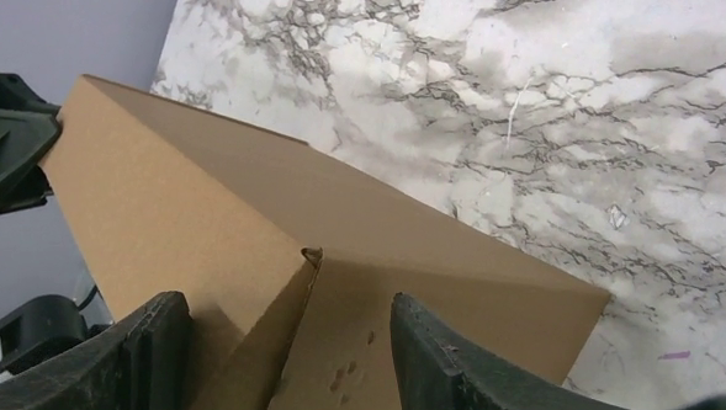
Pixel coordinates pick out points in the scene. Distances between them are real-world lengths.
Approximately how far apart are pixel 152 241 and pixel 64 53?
0.621m

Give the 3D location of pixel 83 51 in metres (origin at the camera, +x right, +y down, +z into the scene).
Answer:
(-0.368, -0.203, 0.678)

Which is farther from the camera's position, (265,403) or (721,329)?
(721,329)

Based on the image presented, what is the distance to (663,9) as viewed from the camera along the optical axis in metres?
0.268

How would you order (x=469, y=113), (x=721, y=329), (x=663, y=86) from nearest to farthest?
1. (x=721, y=329)
2. (x=663, y=86)
3. (x=469, y=113)

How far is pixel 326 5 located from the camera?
0.454 meters

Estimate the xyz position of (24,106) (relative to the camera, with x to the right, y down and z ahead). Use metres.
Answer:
(-0.238, -0.070, 0.356)

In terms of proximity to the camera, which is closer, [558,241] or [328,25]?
[558,241]

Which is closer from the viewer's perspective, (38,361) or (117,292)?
(117,292)

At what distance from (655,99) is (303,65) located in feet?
0.915

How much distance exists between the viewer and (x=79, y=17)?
662mm

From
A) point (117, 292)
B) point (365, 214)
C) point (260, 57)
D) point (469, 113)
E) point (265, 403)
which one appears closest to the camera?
point (265, 403)

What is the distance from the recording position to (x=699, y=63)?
0.831 ft

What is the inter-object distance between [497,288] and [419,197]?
164 mm

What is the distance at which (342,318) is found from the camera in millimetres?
140

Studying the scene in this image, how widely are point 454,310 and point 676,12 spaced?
0.190 metres

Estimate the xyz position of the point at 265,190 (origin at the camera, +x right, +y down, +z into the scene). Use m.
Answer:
(-0.032, -0.005, 0.174)

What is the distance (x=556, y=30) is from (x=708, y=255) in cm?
13.9

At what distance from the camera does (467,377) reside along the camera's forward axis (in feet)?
0.275

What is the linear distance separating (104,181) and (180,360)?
0.128 m

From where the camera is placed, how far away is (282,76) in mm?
479

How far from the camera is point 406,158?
36.2cm

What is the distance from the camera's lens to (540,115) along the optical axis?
0.988 feet
